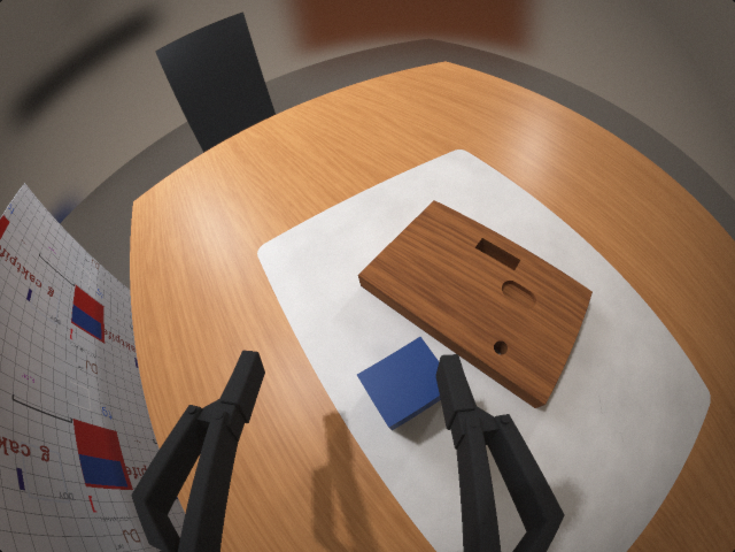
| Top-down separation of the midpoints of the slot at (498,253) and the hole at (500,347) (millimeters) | 88 mm |
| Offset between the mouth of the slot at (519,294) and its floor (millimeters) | 5 mm |
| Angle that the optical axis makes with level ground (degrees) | 56 deg |
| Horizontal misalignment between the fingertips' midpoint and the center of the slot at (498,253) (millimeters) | 163 mm |
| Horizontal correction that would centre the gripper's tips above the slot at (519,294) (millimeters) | 146 mm |
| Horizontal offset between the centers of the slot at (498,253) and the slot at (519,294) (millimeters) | 44 mm |
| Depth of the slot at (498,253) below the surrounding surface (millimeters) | 18 mm |
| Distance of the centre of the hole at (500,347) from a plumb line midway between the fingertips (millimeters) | 106 mm |
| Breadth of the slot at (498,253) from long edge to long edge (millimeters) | 15 mm |
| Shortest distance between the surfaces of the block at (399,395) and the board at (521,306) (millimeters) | 22 mm |
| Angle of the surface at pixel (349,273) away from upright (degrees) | 90 deg |
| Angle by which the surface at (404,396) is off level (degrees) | 0 deg |
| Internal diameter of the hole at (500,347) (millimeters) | 11 mm |
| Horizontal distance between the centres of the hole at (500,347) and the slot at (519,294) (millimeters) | 51 mm |
